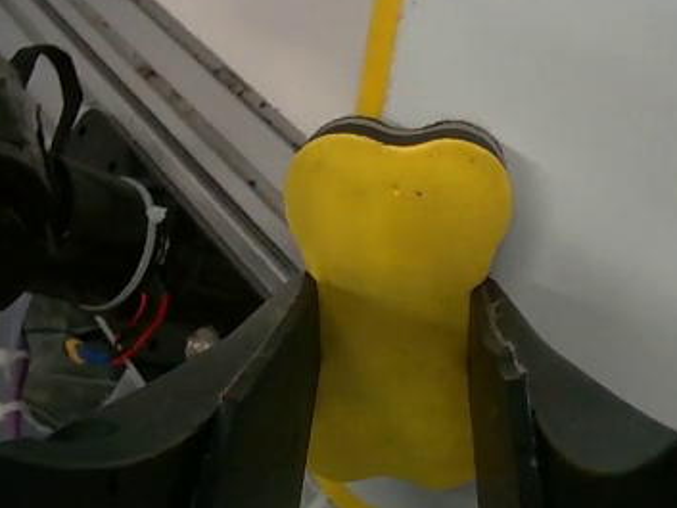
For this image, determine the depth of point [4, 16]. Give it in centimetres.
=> 55.1 centimetres.
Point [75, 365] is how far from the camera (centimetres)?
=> 39.7 centimetres.
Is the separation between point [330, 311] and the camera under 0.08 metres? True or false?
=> False.
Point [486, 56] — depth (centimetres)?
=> 13.9 centimetres.
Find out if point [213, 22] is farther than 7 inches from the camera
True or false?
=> True.
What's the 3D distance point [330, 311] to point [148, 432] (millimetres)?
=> 64 millimetres.
